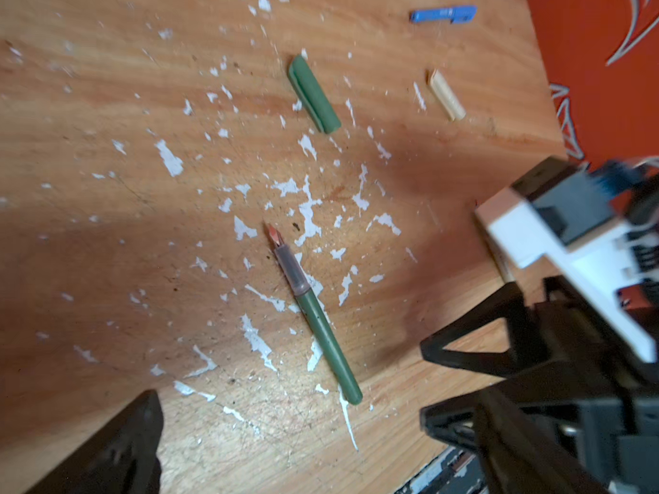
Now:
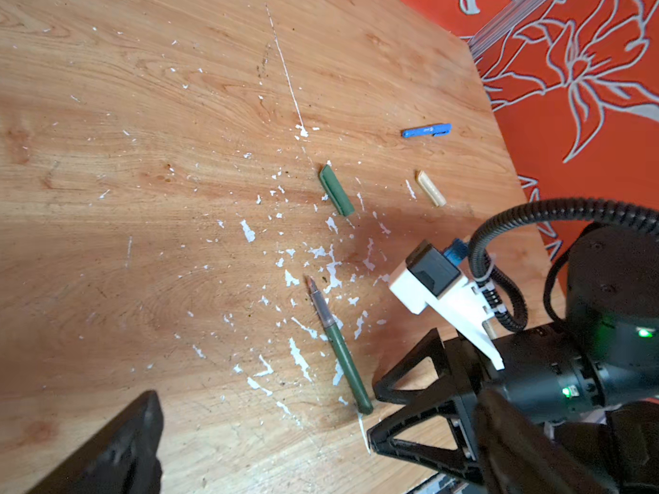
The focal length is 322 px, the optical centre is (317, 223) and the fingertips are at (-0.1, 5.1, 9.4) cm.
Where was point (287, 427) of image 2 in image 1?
[239, 440]
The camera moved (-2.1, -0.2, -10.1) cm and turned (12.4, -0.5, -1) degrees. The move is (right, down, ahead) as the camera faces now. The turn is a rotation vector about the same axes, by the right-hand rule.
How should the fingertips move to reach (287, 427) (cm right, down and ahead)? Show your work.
In image 1: (239, 440)
Lens distortion: small
Corrected for the turn = (239, 440) rotated by (-12.4, 0.5, 1) degrees = (221, 558)
Parallax in y = 558 - 427 = 131 px
Pixels from centre = 558 - 223 = 335 px
Depth = (focal length · move down - pixels from centre · move ahead) / parallax = (322 · (-0.2) - 335 · (-10.1)) / 131 = (-64.4 - (-3383.5)) / 131 = 3319.1 / 131 = 25.3 cm
Right of the camera ≈ -2.4 cm
Down from the camera ≈ 15.1 cm
From the fingertips = (right, down, depth) - fingertips = (-2.4, 15.1, 25.3) - (-0.1, 5.1, 9.4) = (-2.3, 10.0, 15.9) cm
Between the fingers? no
